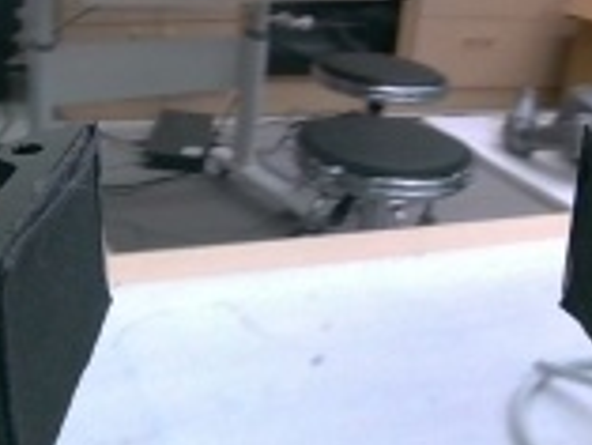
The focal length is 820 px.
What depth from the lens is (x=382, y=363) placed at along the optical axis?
421mm

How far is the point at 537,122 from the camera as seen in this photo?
2634 millimetres

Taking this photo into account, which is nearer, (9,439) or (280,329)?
(9,439)

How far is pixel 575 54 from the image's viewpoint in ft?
10.621

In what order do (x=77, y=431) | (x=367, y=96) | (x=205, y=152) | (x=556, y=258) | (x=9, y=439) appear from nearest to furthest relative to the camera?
(x=9, y=439) < (x=77, y=431) < (x=556, y=258) < (x=367, y=96) < (x=205, y=152)

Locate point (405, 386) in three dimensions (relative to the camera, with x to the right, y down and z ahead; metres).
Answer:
(0.052, 0.078, 0.406)

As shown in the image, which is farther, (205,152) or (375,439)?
(205,152)

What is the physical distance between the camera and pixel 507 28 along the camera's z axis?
313.6 cm

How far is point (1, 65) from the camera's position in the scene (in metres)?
2.672

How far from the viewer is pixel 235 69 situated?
85.00 inches

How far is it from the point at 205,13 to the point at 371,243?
2.119 m

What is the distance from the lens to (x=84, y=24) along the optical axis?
2.519m

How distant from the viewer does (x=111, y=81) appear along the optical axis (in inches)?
76.25

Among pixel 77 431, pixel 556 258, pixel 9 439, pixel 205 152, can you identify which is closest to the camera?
pixel 9 439

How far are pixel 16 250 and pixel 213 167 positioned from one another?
2.320m

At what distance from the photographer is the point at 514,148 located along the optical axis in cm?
266.0

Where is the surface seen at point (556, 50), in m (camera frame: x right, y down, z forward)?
(1.038, -0.691, 3.270)

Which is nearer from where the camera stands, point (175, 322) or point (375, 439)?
point (375, 439)

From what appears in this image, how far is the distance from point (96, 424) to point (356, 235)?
29.2cm

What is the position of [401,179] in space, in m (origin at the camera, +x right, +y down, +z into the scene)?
(0.171, -0.073, 1.349)

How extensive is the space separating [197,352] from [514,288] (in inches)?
8.33

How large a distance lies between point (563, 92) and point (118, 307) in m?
3.188

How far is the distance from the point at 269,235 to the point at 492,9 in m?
1.572
